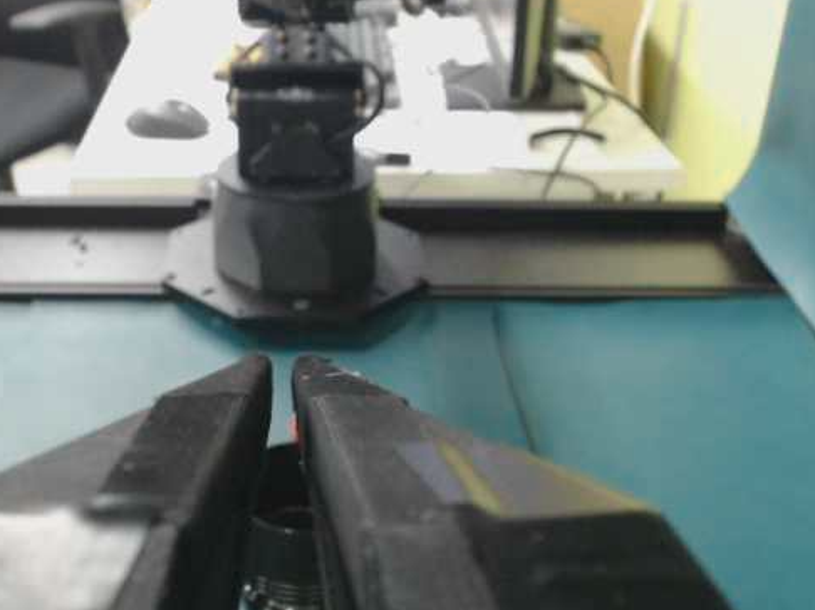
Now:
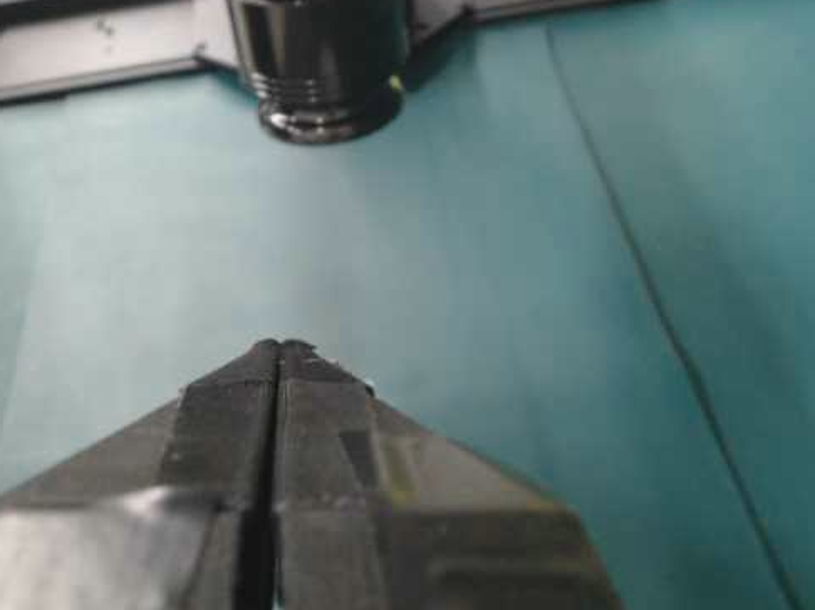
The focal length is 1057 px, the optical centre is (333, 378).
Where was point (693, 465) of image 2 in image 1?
out of view
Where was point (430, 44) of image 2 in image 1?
[385, 308]
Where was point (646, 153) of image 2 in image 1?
[577, 440]
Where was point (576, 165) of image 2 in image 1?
[511, 441]
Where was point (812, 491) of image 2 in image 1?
out of view
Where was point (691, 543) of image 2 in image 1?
out of view
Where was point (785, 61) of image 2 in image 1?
[708, 375]
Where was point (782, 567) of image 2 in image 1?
out of view
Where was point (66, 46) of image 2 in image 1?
[39, 254]
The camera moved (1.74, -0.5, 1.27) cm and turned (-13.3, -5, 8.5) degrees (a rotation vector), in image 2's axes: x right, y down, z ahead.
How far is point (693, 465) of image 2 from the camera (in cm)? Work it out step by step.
Same point in image 1: out of view, so can't triangulate
Depth by eye ≈ 45.0 cm
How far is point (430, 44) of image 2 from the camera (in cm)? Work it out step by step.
Same point in image 1: (385, 308)
Lens distortion: small
Corrected for the turn = (385, 308) rotated by (13.3, 5, -8.5) degrees = (452, 38)
Parallax in x = 452 − 430 = 22 px
Pixels from centre = 452 − 333 = 119 px
Depth = (focal length × move right − pixels from centre × move ahead) ÷ parallax = (1057 × 1.74 − 119 × 1.27) ÷ 22 = (1839.18 − 151.13) ÷ 22 = 1688.05 ÷ 22 = 76.7 cm
